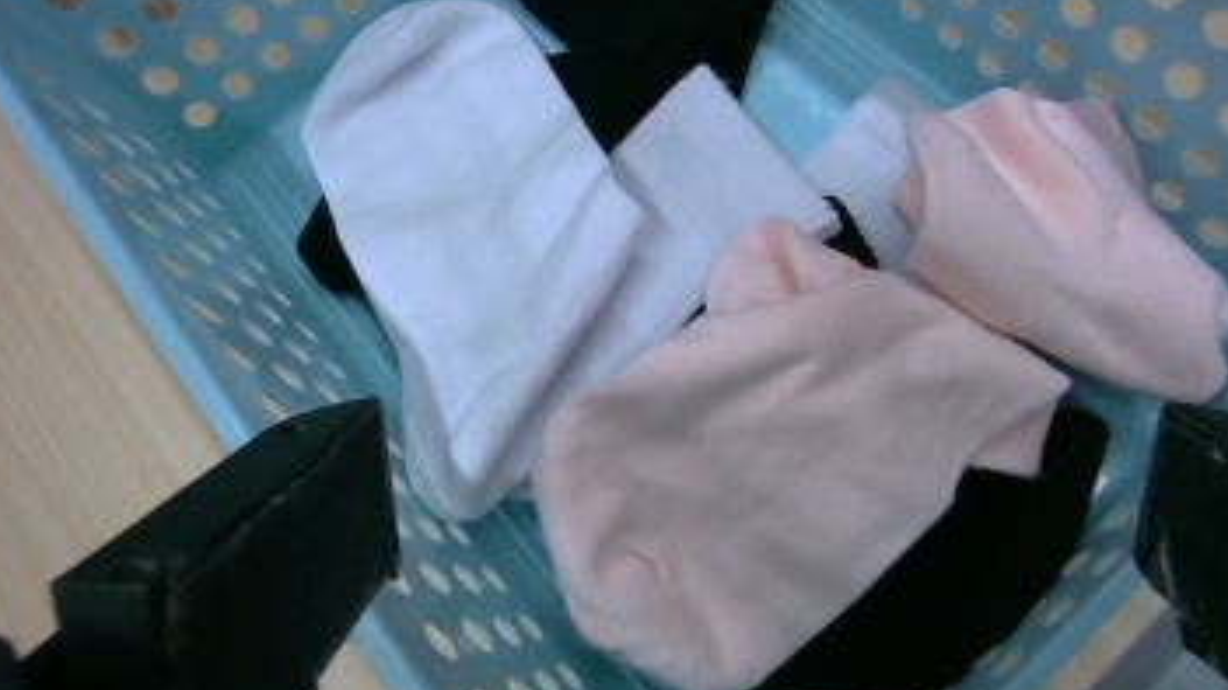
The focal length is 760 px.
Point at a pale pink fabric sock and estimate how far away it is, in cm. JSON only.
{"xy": [750, 471], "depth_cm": 16.8}
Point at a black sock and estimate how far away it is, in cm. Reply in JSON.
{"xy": [956, 593], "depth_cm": 17.5}
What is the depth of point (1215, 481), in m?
0.07
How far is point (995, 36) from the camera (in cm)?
20.6
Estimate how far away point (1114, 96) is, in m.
0.19
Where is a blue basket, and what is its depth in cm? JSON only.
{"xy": [152, 64], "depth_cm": 21.9}
